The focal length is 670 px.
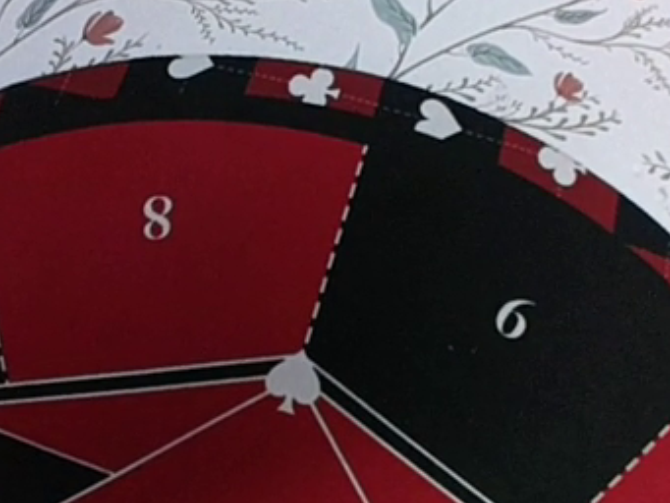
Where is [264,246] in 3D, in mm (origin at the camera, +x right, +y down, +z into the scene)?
(-21, -2, 196)

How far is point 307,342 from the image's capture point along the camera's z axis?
18.8cm

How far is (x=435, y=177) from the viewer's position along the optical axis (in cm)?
20.5

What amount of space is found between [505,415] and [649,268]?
6.8 centimetres

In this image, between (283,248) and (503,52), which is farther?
(503,52)

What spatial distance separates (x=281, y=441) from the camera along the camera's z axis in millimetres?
180

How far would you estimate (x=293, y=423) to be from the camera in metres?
0.18

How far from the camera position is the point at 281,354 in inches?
7.35

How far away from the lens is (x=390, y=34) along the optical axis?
8.76 inches

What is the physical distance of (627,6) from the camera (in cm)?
23.3

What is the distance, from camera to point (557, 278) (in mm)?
196

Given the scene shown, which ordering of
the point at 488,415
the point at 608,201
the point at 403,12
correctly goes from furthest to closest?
the point at 403,12
the point at 608,201
the point at 488,415

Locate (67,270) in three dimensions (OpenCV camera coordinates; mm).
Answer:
(-81, 5, 192)

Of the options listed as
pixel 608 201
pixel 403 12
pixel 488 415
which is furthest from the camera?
pixel 403 12

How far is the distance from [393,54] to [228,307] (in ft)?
0.33

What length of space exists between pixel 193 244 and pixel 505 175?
0.323 feet

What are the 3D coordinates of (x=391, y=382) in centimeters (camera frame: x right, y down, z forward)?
(1.6, 3.7, 18.6)

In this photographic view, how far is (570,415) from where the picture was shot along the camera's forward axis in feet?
0.60

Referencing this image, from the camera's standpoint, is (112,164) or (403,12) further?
(403,12)

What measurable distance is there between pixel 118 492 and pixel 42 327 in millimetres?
54

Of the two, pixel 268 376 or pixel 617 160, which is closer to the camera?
pixel 268 376

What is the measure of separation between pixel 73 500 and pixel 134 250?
0.248 feet

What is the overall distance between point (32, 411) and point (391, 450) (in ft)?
0.35
